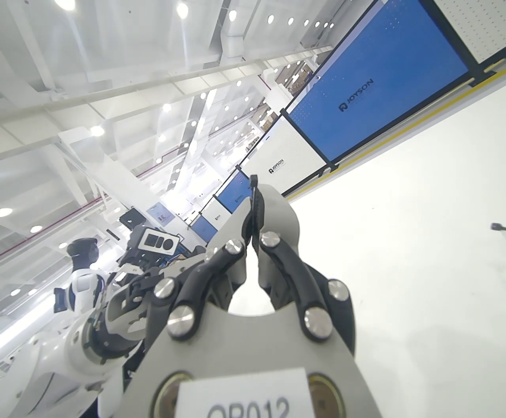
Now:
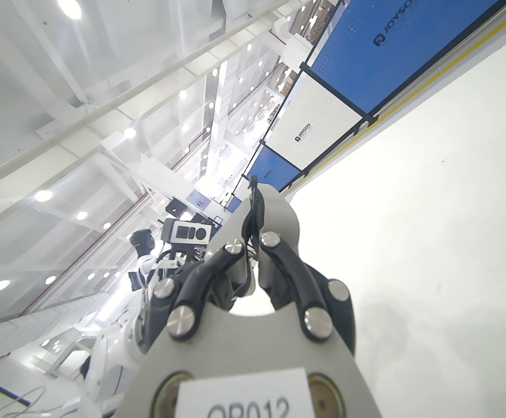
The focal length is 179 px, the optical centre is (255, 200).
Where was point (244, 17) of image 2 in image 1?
[239, 58]
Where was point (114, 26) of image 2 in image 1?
[109, 28]
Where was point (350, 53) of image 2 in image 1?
[321, 111]
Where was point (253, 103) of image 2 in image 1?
[235, 131]
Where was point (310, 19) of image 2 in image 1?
[293, 76]
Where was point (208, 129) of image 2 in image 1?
[186, 145]
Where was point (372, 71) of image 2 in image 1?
[336, 129]
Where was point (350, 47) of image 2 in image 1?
[321, 106]
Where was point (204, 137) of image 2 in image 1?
[181, 151]
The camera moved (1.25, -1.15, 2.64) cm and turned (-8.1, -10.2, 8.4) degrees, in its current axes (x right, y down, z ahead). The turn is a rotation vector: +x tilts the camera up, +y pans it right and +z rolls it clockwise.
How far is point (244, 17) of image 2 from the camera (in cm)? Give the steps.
Same point in image 1: (239, 58)
Lens distortion: small
With the camera's turn undone = (239, 58) rotated by (8.1, 10.2, -8.4) degrees = (246, 16)
Parallax in x = 246 - 244 = 2 px, too small to triangulate
Depth by eye: about 758.5 cm
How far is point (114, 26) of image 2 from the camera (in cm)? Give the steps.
Same point in image 1: (109, 28)
Lens distortion: too large to triangulate
Depth by eye: about 456.9 cm
